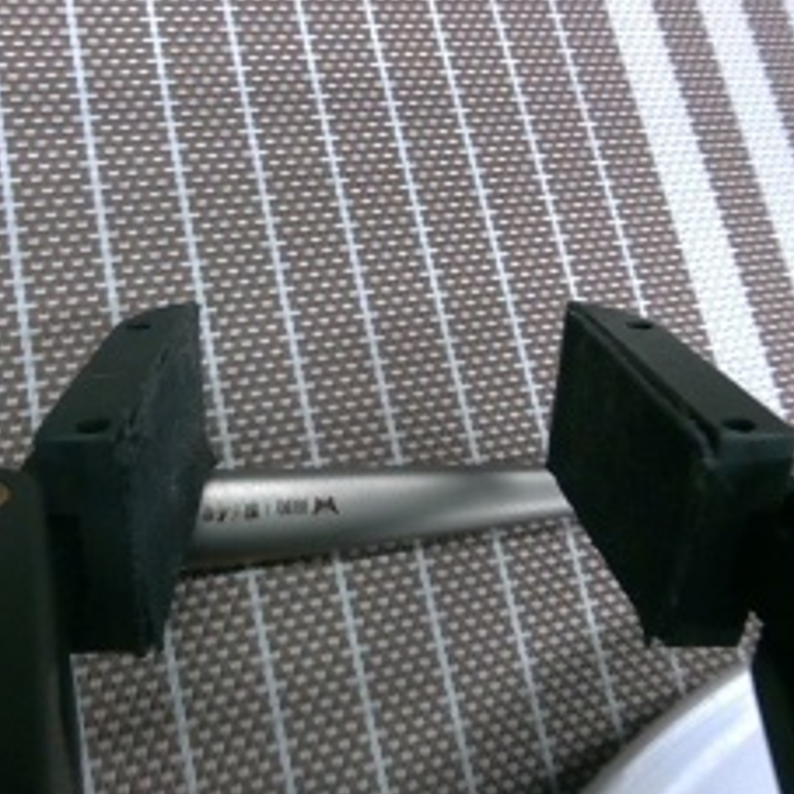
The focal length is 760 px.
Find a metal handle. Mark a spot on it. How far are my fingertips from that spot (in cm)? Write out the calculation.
Where the fingertips would meet: at (369, 359), depth ≈ 10.8 cm
Metal handle: at (281, 515), depth ≈ 10.7 cm
Ahead = object depth − fingertip depth = 10.7 − 10.8 = -0.1 cm
Right of the fingertips ≈ -1.2 cm
Down from the fingertips ≈ 2.2 cm
Straight-line distance = √(ahead² + right² + down²) = √((-0.1)² + (-1.2)² + 2.2²) = 2.5 cm
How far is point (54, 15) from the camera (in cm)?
12.1
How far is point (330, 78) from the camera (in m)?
0.131
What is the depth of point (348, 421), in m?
0.117
